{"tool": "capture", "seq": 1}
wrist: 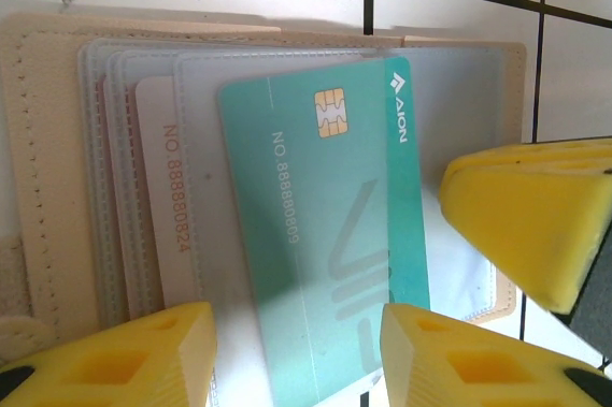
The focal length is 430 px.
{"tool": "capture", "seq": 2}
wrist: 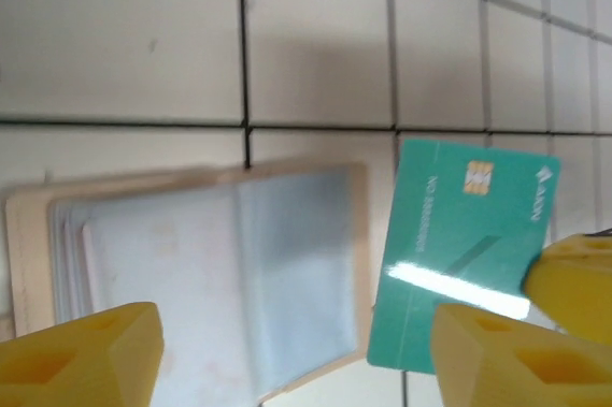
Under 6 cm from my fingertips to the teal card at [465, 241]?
no
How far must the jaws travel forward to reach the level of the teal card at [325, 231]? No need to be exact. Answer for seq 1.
approximately 2 cm
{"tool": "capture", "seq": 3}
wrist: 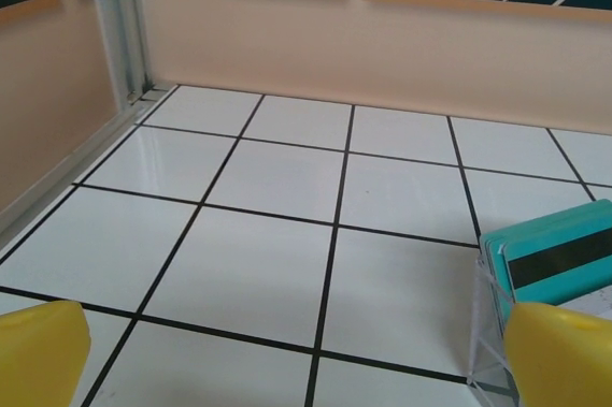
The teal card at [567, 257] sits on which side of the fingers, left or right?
right
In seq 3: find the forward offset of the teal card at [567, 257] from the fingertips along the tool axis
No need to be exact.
approximately 9 cm
